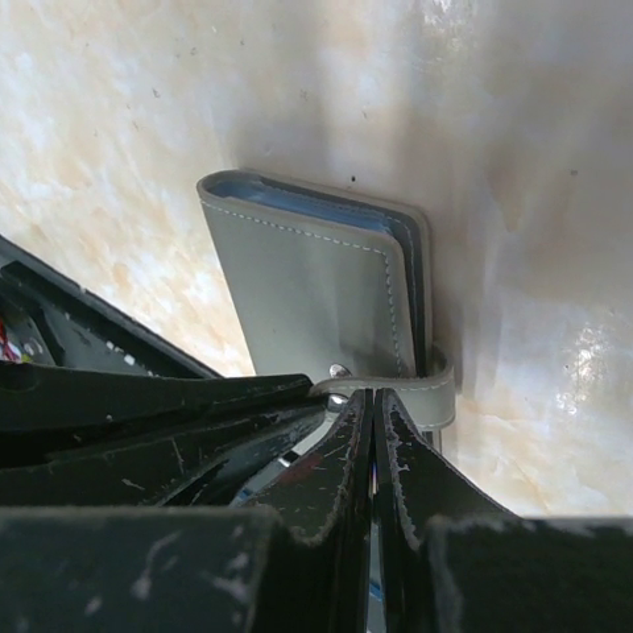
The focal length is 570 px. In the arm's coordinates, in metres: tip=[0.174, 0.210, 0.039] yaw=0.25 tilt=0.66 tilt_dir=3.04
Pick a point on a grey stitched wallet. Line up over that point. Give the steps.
Grey stitched wallet: at (322, 249)
Where the gripper would land: (416, 359)
Error right in the image: about -0.026 m
Error up in the image: about 0.030 m
Image right, in the arm's axes = (cos(yaw), sin(yaw)) = (cos(0.25), sin(0.25)) = (0.969, 0.247)
Image up, in the arm's axes = (-sin(yaw), cos(yaw)) = (-0.247, 0.969)
Move = error right * image right + error up * image up = -0.026 * (0.969, 0.247) + 0.030 * (-0.247, 0.969) = (-0.033, 0.023) m
New position = tip + move = (0.174, 0.210) + (-0.033, 0.023) = (0.141, 0.233) m
Distance to move = sqrt((-0.033)^2 + 0.023^2) = 0.040 m
Already lined up (within 0.02 m)? 0.040 >= 0.02, so no
